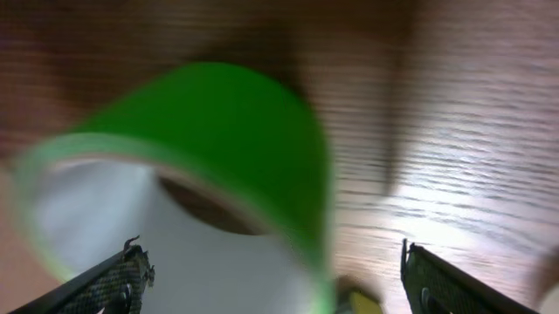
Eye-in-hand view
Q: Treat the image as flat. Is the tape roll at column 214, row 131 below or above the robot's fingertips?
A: above
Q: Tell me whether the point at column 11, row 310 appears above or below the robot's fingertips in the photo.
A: below
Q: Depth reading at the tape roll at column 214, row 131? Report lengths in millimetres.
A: approximately 63 mm
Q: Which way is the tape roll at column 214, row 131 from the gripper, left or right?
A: left
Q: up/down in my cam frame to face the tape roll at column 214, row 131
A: up
